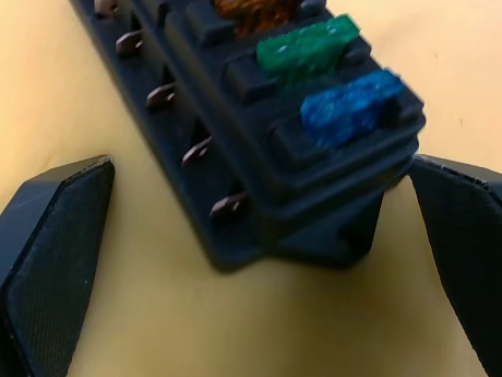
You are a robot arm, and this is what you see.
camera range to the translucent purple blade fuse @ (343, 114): 3.0 inches
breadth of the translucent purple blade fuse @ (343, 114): 0.4 inches
